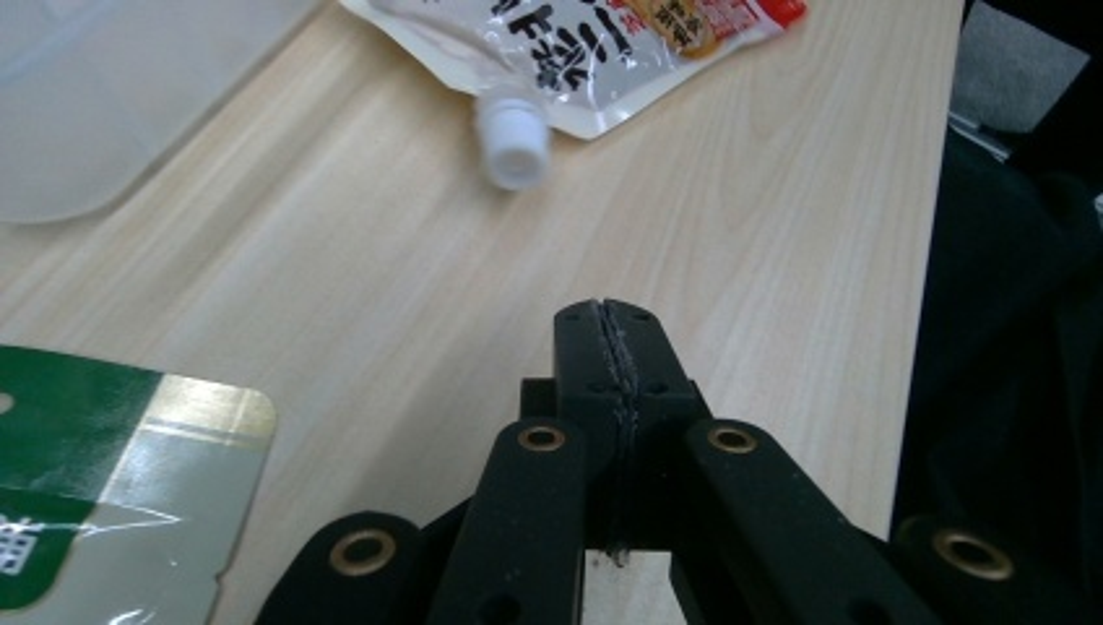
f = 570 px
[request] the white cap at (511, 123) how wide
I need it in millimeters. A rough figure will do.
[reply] The white cap at (511, 123) is roughly 19 millimeters across.
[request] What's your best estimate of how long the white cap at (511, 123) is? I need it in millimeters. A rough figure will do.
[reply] Lengthwise, the white cap at (511, 123) comes in at around 30 millimeters.
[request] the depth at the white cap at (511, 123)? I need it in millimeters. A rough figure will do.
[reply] The white cap at (511, 123) lies at roughly 164 millimeters from the camera.
